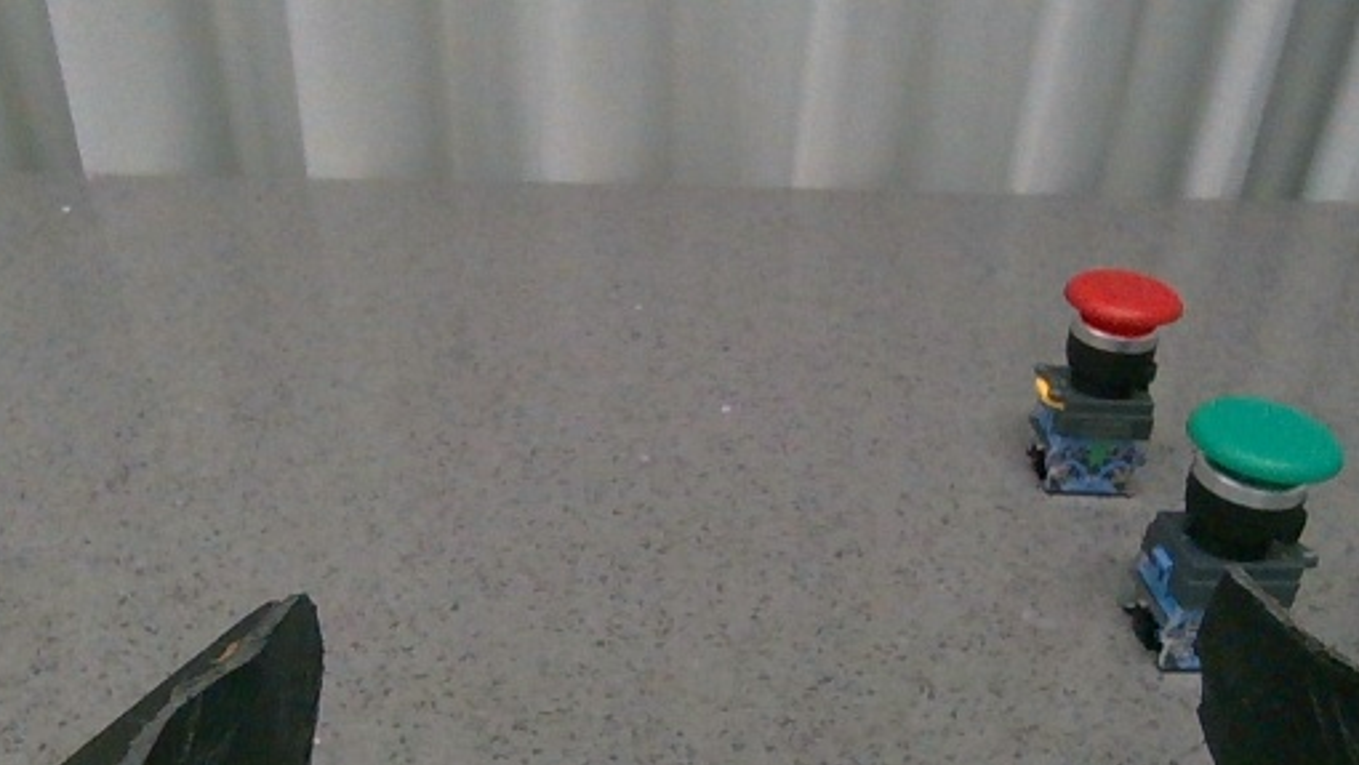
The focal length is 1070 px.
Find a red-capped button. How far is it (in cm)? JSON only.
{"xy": [1120, 302], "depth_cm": 35.3}
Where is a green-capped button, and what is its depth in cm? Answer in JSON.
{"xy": [1264, 441], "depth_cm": 28.0}
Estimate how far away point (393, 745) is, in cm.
28.3
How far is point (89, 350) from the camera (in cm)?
48.0
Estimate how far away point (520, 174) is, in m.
0.702
